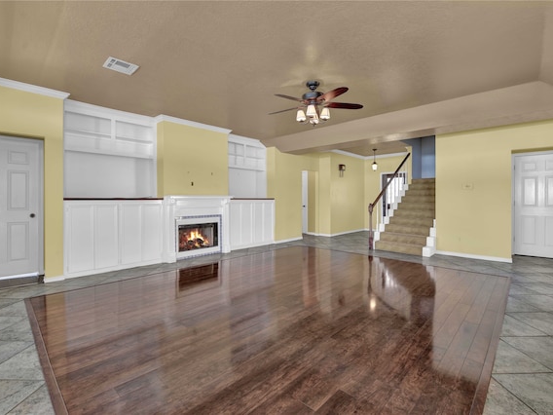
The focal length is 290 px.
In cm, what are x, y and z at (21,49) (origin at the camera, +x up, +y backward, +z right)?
(175, -306, -282)

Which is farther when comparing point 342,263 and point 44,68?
point 342,263

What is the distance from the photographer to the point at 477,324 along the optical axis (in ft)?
9.68

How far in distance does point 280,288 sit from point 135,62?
11.3ft

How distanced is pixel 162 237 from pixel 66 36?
3665mm

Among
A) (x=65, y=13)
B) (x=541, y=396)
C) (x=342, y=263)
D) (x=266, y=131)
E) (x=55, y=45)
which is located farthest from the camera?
(x=266, y=131)

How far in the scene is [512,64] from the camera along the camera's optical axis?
3.62 meters

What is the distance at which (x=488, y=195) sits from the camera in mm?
5835

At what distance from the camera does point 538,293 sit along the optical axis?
3908 millimetres

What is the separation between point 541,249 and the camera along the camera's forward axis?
6.07m

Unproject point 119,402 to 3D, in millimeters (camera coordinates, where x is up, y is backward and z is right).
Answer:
(-1212, -1740, -978)

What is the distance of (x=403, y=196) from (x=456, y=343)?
648cm

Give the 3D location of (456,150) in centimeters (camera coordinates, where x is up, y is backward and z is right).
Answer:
(121, -621, 379)

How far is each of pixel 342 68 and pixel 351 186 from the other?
7.32 meters

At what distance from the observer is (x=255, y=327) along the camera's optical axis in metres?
2.80

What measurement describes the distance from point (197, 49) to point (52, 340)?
3.23 meters

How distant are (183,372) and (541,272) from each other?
5.93 meters

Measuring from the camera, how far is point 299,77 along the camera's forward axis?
3.86 metres

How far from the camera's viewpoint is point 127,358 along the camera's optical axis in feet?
7.39

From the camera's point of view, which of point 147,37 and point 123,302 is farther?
point 123,302

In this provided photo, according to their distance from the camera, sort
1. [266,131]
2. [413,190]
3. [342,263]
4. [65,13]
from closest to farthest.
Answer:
[65,13] → [342,263] → [266,131] → [413,190]

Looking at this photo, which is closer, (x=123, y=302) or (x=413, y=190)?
(x=123, y=302)

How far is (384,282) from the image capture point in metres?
4.42
